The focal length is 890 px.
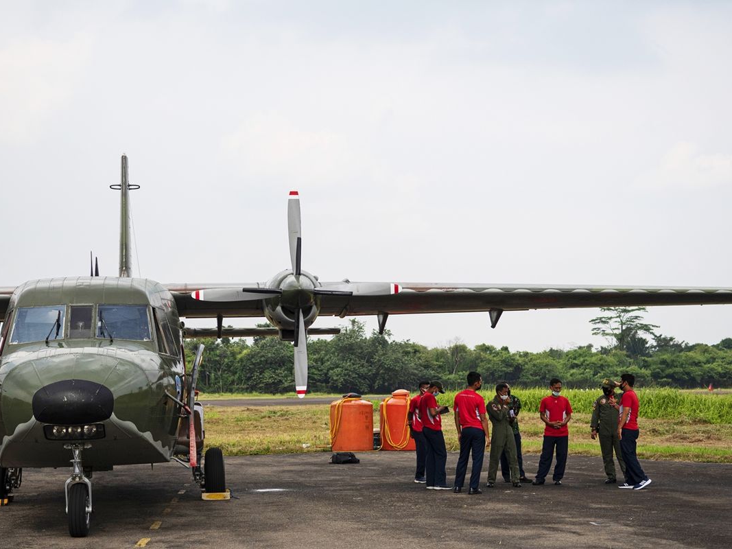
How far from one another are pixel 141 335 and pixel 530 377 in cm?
5475

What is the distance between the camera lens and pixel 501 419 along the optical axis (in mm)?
13388

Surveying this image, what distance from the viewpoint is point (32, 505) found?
1174 cm

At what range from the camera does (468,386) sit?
13.1m

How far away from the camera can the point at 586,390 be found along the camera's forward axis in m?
36.1

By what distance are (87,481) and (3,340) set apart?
99.0 inches

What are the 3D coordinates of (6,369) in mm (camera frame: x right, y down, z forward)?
(-3881, 1026, 9511)

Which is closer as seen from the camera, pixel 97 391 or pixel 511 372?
pixel 97 391

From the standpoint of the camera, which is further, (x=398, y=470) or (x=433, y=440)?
(x=398, y=470)

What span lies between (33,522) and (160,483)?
14.7 feet

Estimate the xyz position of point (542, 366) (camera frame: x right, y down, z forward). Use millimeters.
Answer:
(12661, 6581, 63803)

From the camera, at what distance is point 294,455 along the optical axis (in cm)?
1973

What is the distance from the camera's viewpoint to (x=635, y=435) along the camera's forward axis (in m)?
13.0

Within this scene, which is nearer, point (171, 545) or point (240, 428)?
point (171, 545)

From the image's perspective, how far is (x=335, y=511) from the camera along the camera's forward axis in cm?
1085

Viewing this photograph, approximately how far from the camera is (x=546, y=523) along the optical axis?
983cm

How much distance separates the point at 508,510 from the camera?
11.0m

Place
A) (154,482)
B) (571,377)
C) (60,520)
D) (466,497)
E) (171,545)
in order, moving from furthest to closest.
(571,377)
(154,482)
(466,497)
(60,520)
(171,545)

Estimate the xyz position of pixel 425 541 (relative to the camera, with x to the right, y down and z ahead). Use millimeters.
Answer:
(592, 2647, 8806)

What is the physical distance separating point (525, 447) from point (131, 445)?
43.3 ft

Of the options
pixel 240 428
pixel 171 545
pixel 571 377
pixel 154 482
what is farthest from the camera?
pixel 571 377

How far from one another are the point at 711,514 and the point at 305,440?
14.1 m

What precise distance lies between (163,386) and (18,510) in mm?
2925
